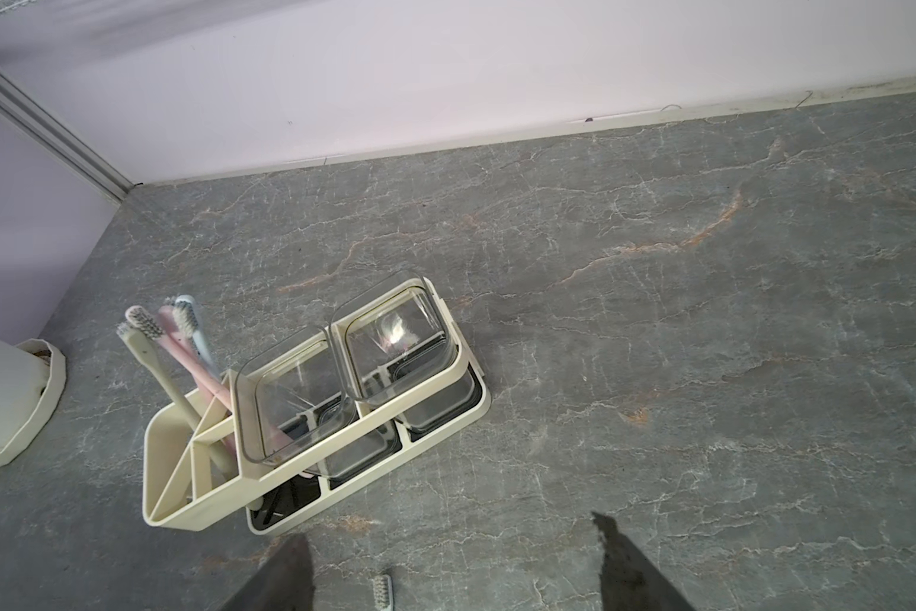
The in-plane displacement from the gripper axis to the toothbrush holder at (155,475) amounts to 20.6 centimeters to the left and 11.5 centimeters down.
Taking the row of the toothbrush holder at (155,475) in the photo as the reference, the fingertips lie below it.
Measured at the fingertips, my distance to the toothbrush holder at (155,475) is 27.4 centimeters.
